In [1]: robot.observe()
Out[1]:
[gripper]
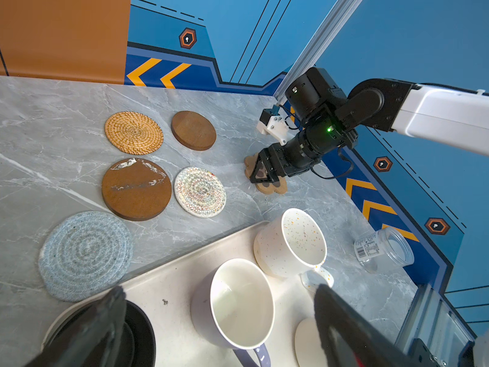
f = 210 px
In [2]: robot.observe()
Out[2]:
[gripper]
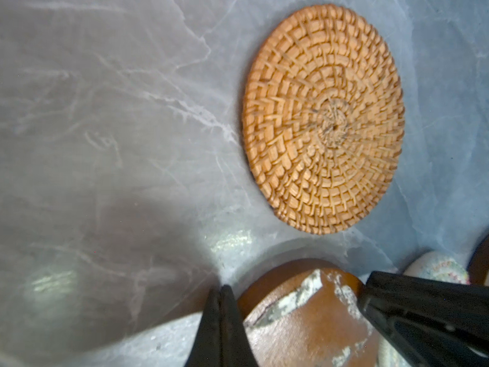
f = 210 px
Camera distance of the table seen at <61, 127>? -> It's roughly 0.065 meters from the lens.
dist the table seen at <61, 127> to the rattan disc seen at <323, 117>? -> That's roughly 0.113 meters.
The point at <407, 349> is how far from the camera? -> Close to 0.113 meters.
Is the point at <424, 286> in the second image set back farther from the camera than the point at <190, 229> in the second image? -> yep
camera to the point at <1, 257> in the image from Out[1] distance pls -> Around 0.206 meters.
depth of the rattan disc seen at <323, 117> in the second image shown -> Close to 0.109 meters.
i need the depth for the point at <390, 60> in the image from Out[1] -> About 0.624 meters.
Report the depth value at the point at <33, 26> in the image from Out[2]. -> Somewhere near 0.058 meters.
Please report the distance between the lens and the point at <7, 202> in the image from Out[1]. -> Maybe 0.231 meters.
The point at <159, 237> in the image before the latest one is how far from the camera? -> Around 0.313 meters.
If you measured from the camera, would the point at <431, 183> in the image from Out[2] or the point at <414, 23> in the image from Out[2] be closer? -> Looks like the point at <414, 23> in the image from Out[2].
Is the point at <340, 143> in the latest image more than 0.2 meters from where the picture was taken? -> nope
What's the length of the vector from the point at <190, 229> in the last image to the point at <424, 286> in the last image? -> About 0.120 meters.
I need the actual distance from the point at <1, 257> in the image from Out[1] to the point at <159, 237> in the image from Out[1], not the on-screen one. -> Approximately 0.179 meters.
